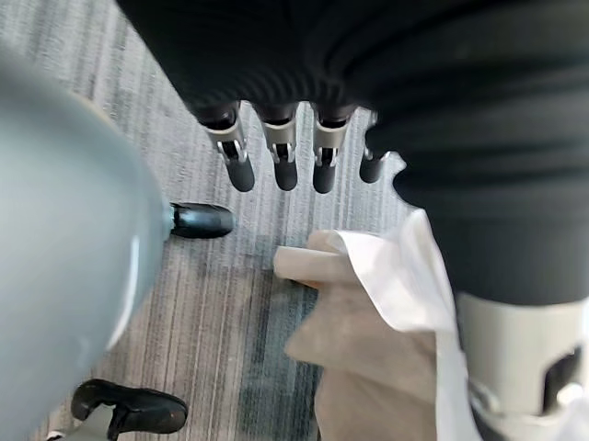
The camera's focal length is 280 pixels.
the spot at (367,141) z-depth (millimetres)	74
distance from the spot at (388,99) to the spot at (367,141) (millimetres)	14
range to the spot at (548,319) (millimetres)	60
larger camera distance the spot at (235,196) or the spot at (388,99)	spot at (235,196)
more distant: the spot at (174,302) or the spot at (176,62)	spot at (174,302)
